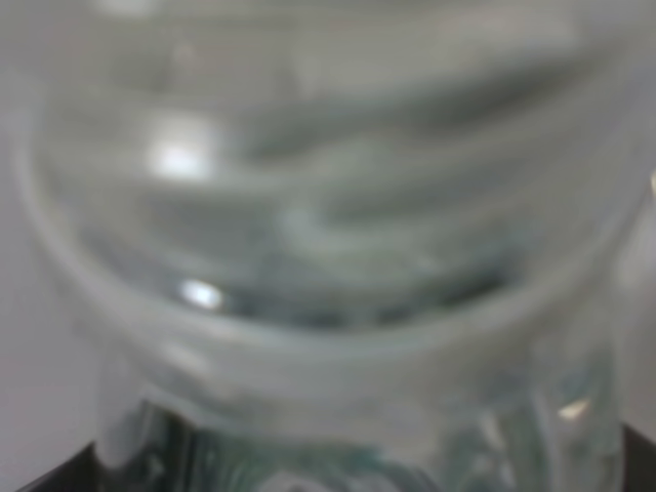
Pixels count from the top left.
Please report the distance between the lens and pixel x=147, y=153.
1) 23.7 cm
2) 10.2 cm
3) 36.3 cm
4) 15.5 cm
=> 1
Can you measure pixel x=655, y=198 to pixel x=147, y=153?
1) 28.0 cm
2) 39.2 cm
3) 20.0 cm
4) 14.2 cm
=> 3
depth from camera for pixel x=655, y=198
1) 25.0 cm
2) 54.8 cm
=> 1
